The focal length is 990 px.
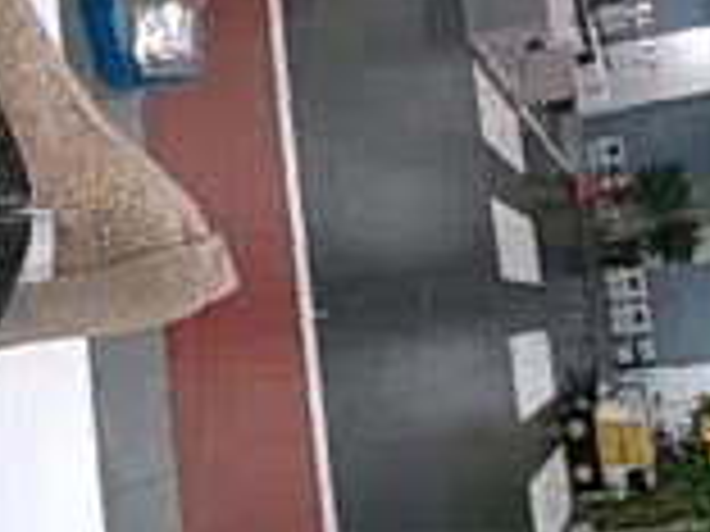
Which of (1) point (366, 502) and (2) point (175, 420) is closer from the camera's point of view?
(2) point (175, 420)

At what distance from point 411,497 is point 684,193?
917.4cm

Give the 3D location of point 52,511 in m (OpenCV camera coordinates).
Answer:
(-0.114, 0.092, 0.380)

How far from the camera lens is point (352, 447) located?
3.320m

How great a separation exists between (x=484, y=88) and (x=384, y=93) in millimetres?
2995

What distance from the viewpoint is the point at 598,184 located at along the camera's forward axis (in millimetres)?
12350

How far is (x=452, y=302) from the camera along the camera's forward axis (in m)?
5.124

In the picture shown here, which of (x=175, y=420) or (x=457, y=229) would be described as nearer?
(x=175, y=420)

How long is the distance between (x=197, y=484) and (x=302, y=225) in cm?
111.7

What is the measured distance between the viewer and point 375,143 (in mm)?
4150

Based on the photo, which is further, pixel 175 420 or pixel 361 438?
pixel 361 438

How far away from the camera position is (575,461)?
342.90 inches

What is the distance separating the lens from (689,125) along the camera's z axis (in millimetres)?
11941

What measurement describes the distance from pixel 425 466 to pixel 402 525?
18.62 inches

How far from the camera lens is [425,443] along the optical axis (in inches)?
165.92

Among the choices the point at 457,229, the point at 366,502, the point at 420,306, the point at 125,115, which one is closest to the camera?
the point at 125,115

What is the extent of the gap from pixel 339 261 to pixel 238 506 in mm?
1176

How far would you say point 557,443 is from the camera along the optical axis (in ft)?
25.905

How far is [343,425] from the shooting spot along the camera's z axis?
3.288 meters

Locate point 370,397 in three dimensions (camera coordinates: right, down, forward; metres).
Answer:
(0.057, 0.467, 3.575)

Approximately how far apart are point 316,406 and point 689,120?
10061 millimetres

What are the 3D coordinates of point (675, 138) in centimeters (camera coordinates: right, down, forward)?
(393.6, -157.3, 1201.4)

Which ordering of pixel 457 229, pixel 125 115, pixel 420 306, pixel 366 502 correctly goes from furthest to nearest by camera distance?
pixel 457 229, pixel 420 306, pixel 366 502, pixel 125 115
